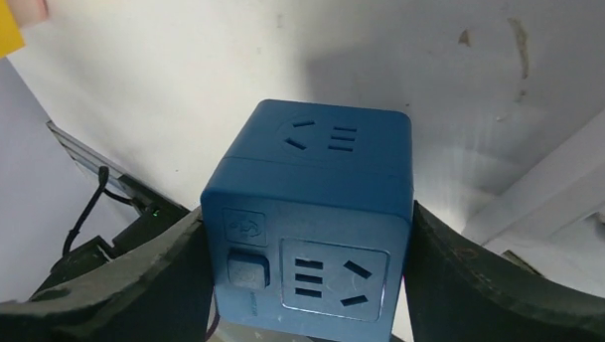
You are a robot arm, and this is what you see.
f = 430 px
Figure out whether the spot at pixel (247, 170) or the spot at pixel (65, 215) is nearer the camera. The spot at pixel (247, 170)
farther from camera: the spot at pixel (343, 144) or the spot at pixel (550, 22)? The spot at pixel (343, 144)
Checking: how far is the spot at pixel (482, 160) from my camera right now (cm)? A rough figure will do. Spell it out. Fifteen centimetres
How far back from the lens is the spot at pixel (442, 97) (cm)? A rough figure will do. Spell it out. Fifteen centimetres
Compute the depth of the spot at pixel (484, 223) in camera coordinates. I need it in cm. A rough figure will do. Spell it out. Seventeen centimetres
